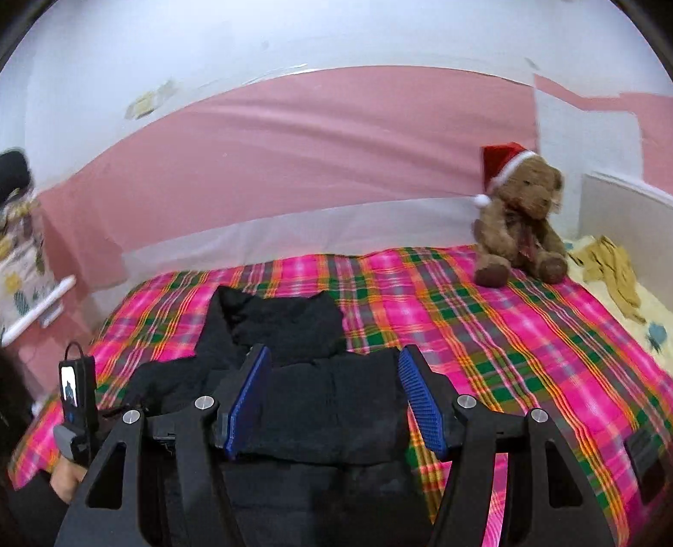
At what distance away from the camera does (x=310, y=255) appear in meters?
0.87

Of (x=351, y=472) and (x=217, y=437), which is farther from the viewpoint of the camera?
(x=351, y=472)

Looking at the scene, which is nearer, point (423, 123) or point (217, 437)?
point (217, 437)

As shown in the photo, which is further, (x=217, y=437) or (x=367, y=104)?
(x=367, y=104)

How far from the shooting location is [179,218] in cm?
80.9

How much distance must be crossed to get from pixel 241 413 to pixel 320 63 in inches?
34.28

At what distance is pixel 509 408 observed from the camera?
0.31m

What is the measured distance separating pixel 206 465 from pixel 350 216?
0.81 meters

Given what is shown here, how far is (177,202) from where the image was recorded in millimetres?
783

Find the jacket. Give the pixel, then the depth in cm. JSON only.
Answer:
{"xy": [317, 399], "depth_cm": 35.5}

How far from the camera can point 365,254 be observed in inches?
33.99

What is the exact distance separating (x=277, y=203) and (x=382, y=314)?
47.8cm

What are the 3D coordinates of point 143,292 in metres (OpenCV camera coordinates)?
(-0.681, 0.062, 0.754)

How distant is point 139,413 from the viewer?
5.8 cm

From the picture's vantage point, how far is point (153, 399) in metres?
0.33

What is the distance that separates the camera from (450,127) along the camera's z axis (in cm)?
69.2

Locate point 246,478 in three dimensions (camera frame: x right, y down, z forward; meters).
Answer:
(-0.112, 0.253, 0.242)

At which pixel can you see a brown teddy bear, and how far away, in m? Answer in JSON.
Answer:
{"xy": [518, 222], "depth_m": 0.629}

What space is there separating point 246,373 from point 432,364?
0.42 metres
